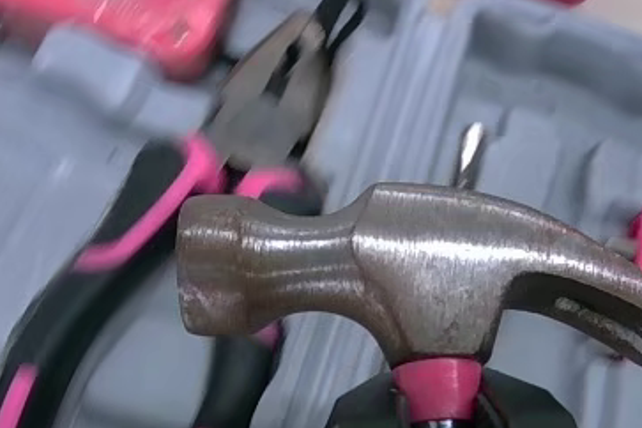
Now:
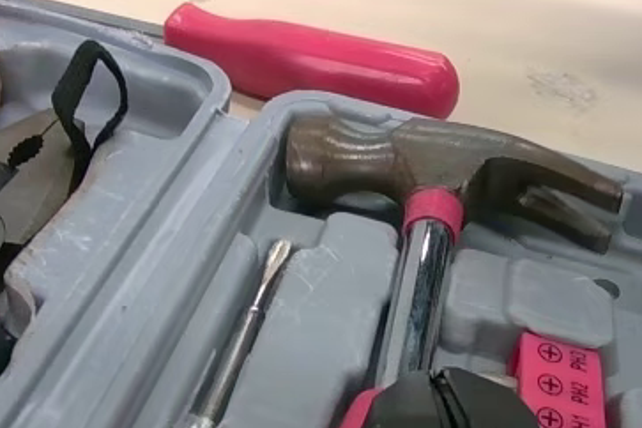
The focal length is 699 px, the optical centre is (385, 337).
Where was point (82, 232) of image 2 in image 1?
[345, 125]
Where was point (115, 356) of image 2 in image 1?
hidden
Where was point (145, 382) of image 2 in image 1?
hidden
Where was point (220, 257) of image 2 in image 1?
[438, 146]
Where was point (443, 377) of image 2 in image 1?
on the gripper
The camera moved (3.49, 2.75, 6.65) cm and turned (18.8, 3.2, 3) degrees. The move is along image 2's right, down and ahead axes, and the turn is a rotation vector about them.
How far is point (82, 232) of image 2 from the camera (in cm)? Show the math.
Same point in image 1: (345, 125)
Lens distortion: small
Without the rotation = (345, 125) rotated by (-18.8, -3.2, -3) degrees = (303, 363)
Shift in x = 303 - 82 = 221 px
Pixels from centre = 303 - 385 = -82 px
Depth = (focal length * move right - pixels from centre * move ahead) / shift = (699 * 3.49 - (-82) * 6.65) / 221 = (2439.51 - (-545.3)) / 221 = 2984.81 / 221 = 13.5 cm
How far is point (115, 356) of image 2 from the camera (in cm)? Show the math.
Same point in image 1: hidden, so can't triangulate
Depth by eye ≈ 11.4 cm
